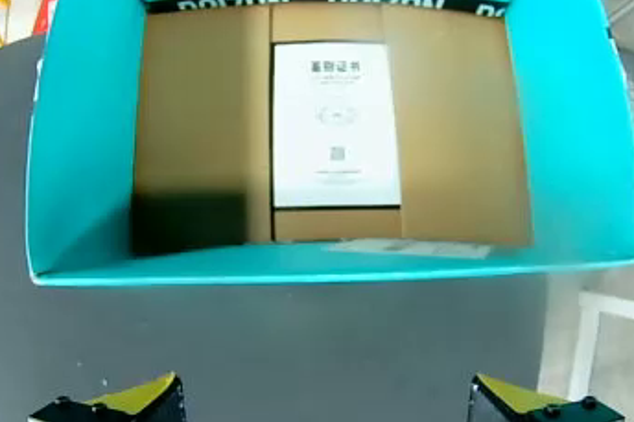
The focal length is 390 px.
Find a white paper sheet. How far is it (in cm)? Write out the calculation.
Location: (332, 124)
Opposite edges: (273, 127), (393, 124)
Span in the image = sqrt((393 - 273)^2 + (127 - 124)^2) = 120 px
Actual span: about 11.1 cm
Depth = focal length * actual span / span in the image = 390 * 11.1 / 120 = 36.1 cm
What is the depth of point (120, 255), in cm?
31.0
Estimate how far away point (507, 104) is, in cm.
34.5
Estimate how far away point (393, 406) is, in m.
0.35
